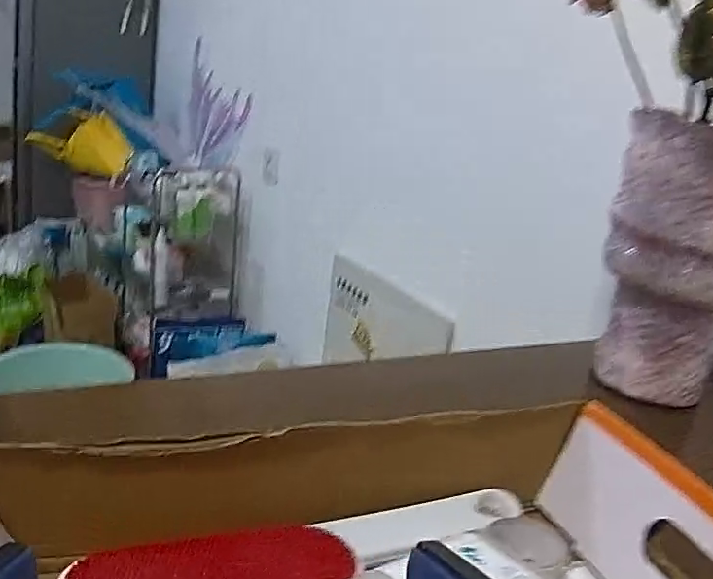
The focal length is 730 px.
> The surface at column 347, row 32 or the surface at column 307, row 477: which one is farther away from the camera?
the surface at column 347, row 32
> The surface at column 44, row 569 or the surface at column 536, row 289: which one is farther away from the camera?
the surface at column 536, row 289
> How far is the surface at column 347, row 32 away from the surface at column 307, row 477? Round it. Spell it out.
one hundred thirty-four centimetres
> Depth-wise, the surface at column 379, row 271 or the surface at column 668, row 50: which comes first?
the surface at column 668, row 50
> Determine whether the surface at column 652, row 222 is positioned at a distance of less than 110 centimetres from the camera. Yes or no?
yes
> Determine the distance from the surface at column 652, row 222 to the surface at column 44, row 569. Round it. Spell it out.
fifty centimetres
